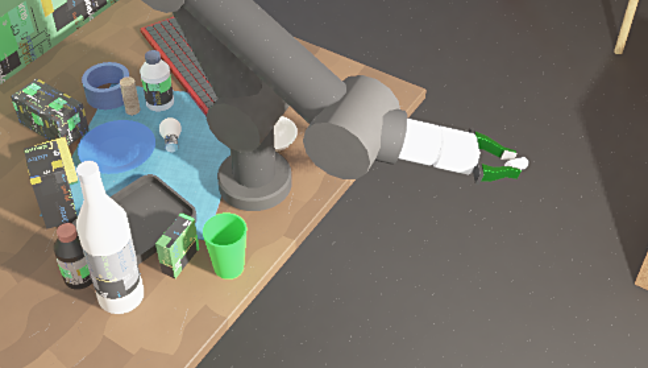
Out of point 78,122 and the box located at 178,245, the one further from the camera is point 78,122.
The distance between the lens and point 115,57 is 1.86 metres.
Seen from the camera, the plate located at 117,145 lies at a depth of 1.66 metres.
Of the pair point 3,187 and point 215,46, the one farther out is point 3,187.
